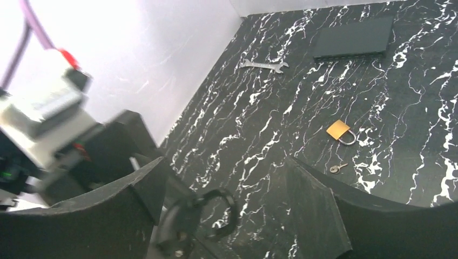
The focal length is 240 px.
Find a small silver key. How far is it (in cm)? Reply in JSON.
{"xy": [334, 169], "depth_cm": 45.3}
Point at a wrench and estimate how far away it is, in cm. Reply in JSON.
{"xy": [274, 67], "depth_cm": 68.4}
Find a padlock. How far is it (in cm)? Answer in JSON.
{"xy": [339, 128], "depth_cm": 47.6}
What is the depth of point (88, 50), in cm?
64.1
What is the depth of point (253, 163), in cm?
56.2
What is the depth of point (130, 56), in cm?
72.2
